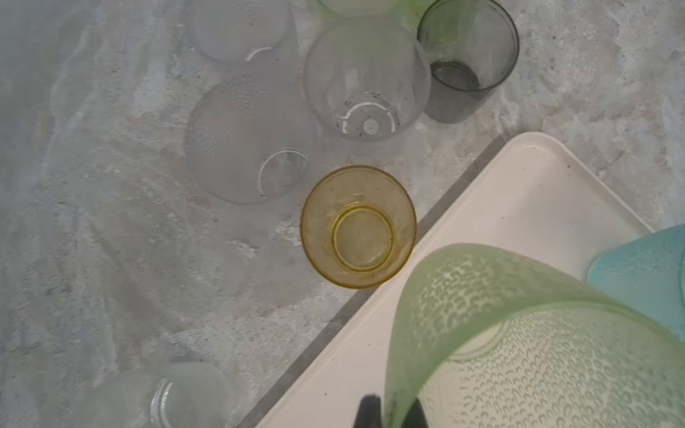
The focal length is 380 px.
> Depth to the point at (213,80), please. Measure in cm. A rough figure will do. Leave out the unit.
36
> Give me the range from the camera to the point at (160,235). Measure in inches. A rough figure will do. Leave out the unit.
13
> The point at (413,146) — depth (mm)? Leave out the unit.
331
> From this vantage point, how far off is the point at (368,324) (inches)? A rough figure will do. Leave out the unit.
12
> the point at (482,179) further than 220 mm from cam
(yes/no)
Yes.
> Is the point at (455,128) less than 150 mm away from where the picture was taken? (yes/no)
No.
